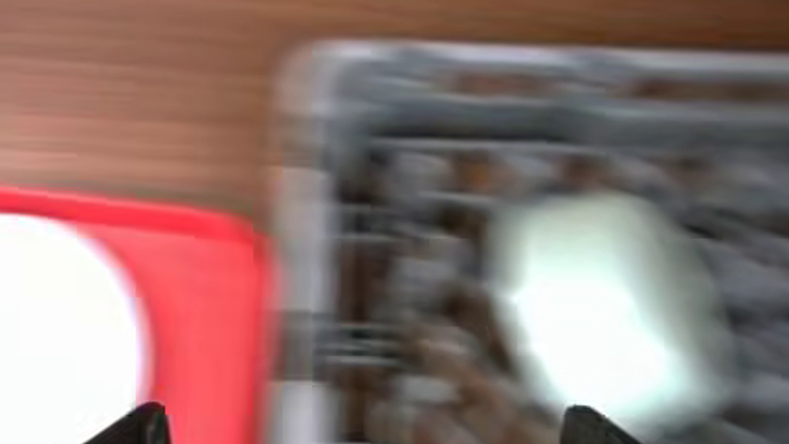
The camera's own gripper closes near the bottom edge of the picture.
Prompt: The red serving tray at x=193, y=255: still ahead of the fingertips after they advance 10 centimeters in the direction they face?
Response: yep

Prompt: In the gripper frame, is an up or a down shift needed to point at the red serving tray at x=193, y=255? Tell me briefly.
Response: Move the gripper down.

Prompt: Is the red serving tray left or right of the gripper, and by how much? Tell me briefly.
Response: I'd say 10.4 centimeters to the left.

